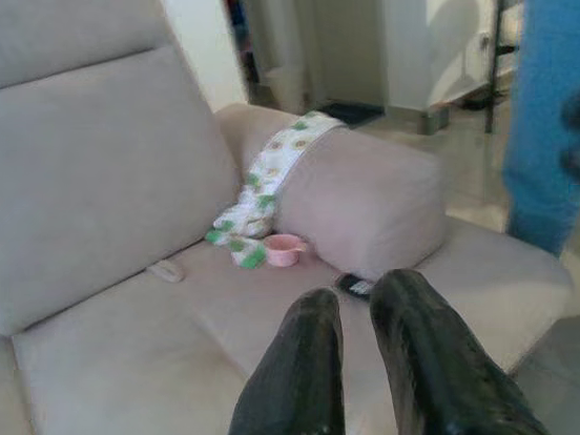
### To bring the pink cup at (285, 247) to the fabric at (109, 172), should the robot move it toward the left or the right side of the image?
left

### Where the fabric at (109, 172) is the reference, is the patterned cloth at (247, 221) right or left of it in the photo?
right

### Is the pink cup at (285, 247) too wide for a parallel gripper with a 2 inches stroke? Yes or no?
yes

